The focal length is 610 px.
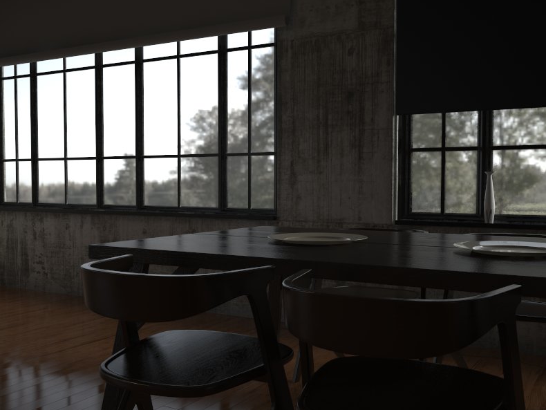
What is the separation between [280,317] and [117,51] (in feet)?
13.2

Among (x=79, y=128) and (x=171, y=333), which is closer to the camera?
(x=171, y=333)

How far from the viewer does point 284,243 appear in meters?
3.14

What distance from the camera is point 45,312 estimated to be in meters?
6.28

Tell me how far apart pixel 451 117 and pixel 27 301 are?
16.0 ft

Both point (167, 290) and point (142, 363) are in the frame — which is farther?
point (142, 363)

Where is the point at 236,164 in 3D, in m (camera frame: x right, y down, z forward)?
(-0.37, -0.41, 6.12)

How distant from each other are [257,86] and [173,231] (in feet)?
5.73

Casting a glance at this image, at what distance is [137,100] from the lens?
22.1ft

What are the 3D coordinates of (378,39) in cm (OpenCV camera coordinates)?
(90, -141, 521)

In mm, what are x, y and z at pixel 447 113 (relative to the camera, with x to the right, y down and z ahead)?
(1441, -753, 5020)

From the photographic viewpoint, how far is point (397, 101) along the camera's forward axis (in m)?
5.15

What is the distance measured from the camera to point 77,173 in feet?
23.9

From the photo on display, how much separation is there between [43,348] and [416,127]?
11.6ft

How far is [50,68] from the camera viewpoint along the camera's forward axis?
7.48 m

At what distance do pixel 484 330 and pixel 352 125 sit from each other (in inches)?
150

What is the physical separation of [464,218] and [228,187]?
2.37 metres

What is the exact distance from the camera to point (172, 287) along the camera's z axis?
2.10 m

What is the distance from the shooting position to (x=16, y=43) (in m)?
7.57

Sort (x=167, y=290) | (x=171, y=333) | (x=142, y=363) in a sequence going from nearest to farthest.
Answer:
1. (x=167, y=290)
2. (x=142, y=363)
3. (x=171, y=333)

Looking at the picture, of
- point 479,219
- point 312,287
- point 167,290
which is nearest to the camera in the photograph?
point 167,290

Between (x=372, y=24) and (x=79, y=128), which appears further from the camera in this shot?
(x=79, y=128)

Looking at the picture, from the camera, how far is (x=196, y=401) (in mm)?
3678
